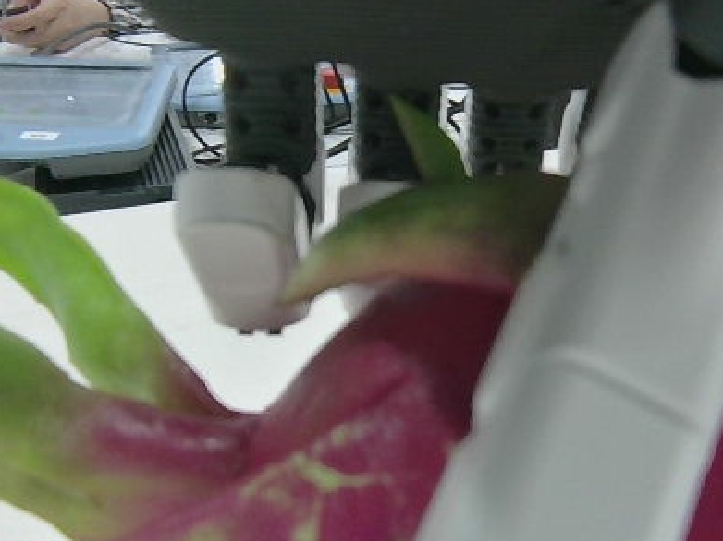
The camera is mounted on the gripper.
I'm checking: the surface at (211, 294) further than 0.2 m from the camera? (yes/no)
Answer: no
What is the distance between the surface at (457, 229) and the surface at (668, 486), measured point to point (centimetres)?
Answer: 3.9 cm
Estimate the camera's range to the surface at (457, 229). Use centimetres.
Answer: 9.2 cm
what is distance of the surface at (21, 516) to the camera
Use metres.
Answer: 0.348 m
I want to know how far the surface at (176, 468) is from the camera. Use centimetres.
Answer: 10.8 cm
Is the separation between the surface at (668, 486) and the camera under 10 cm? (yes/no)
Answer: yes
